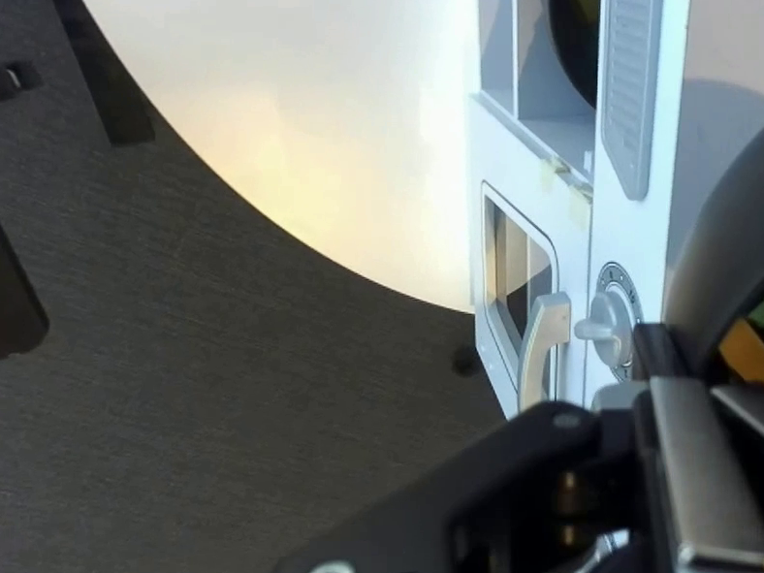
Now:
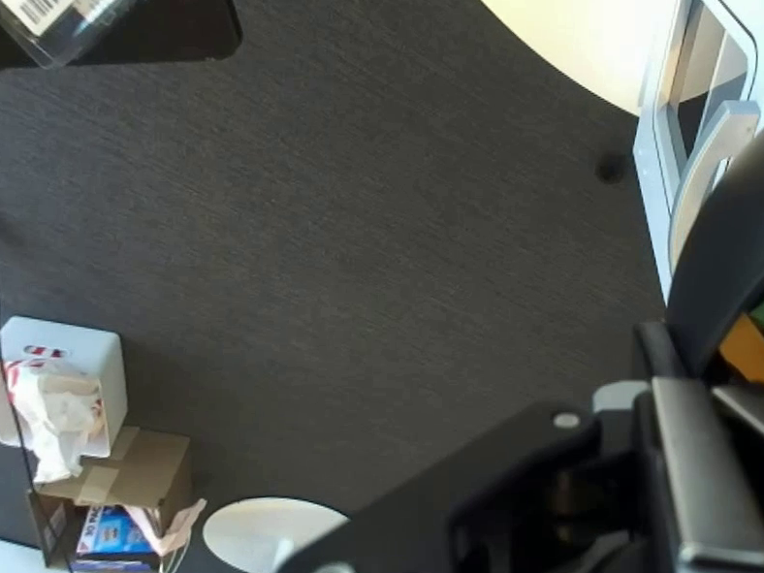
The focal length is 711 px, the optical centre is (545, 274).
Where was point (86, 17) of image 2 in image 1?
out of view
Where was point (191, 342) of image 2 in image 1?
out of view
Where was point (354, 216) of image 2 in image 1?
[204, 474]
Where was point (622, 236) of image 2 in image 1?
[494, 423]
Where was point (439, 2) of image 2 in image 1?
[264, 241]
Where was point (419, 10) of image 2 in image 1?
[244, 252]
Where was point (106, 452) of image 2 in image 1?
out of view
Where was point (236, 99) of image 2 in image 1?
[51, 380]
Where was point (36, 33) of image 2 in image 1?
out of view
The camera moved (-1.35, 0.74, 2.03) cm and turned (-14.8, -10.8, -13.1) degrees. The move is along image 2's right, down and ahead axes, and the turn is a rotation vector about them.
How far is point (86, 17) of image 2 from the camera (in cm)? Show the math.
Same point in image 1: out of view, so can't triangulate
Estimated depth ≈ 55.3 cm
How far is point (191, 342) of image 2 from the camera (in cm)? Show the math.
Same point in image 1: out of view, so can't triangulate
Estimated depth ≈ 202.5 cm
